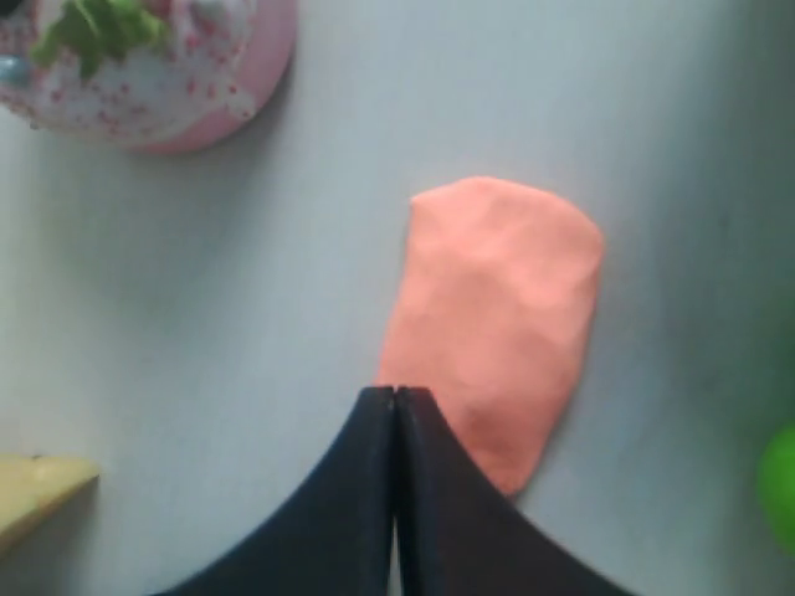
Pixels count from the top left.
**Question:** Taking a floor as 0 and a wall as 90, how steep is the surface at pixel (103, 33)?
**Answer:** Approximately 84°.

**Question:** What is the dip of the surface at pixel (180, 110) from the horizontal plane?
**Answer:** Approximately 70°.

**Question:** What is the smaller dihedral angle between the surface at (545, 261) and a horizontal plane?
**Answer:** Approximately 11°.

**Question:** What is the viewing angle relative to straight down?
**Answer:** Approximately 11°.

